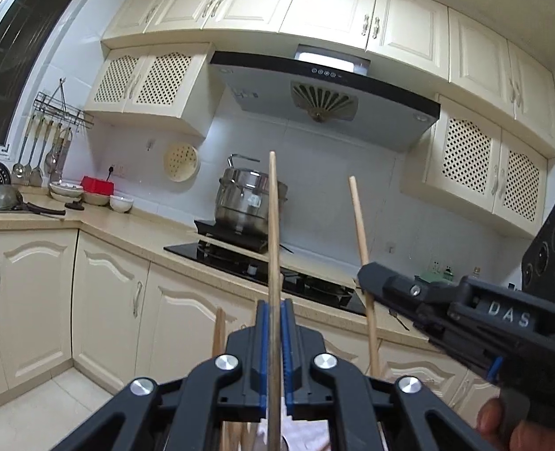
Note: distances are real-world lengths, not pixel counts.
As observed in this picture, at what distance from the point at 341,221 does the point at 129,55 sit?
1.547m

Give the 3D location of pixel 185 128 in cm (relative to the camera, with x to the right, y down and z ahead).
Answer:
(-47.6, -51.5, 130.9)

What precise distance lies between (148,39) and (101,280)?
126.1cm

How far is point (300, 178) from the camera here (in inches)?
54.39

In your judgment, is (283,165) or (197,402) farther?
(283,165)

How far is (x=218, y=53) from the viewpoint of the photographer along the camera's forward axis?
0.906 m

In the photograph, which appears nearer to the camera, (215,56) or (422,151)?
(215,56)

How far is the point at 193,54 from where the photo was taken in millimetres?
1125

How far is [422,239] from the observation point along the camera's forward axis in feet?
4.200

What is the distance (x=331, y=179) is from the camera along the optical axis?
135.8 centimetres

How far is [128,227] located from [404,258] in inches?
53.32

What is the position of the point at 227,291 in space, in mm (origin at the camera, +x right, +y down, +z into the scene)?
(-155, 207, 825)

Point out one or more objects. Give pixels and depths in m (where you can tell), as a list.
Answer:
- wooden chopstick (273, 232)
- black hob (253, 268): 0.925 m
- steel pot (244, 200): 1.034 m

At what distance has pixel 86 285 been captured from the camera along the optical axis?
2.983 ft

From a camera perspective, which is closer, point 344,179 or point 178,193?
point 344,179

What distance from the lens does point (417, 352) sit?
0.741 metres

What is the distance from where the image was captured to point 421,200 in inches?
50.63

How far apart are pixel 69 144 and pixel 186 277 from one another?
1203 millimetres
